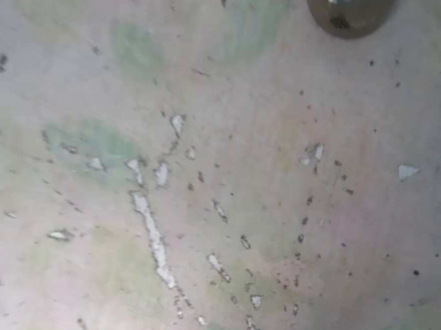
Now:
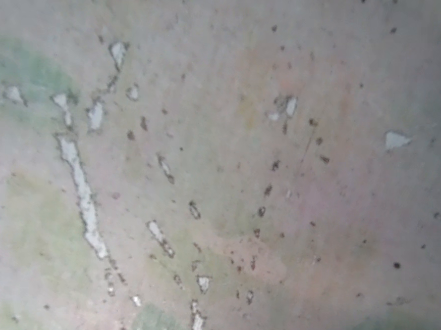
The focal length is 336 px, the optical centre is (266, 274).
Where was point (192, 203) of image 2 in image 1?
[243, 237]
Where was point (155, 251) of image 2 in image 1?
[214, 278]
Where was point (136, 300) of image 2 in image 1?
[200, 320]
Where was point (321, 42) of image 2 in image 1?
[340, 99]
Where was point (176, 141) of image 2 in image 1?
[227, 188]
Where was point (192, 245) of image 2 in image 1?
[245, 271]
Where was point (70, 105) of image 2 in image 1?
[141, 167]
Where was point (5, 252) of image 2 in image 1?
[92, 290]
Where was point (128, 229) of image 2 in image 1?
[191, 262]
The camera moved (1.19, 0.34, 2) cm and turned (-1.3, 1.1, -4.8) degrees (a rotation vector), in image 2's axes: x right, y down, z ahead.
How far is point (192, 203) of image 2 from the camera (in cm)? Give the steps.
In image 1: (243, 237)
Lens distortion: small, but non-square pixels can throw off triangulation
Depth by eye ~ 9.4 cm
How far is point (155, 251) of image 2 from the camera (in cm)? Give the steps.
In image 1: (214, 278)
Lens distortion: small
With the camera's turn undone = (214, 278) rotated by (1.3, -1.1, 4.8) degrees = (208, 266)
Disparity in x = 208 - 155 = 53 px
Pixels from centre = 208 - 266 = -58 px
Depth = (focal length * move right - pixels from centre * move ahead) / disparity = (336 * 1.19 - (-58) * 2) / 53 = (399.84 - (-116)) / 53 = 515.84 / 53 = 9.7 cm
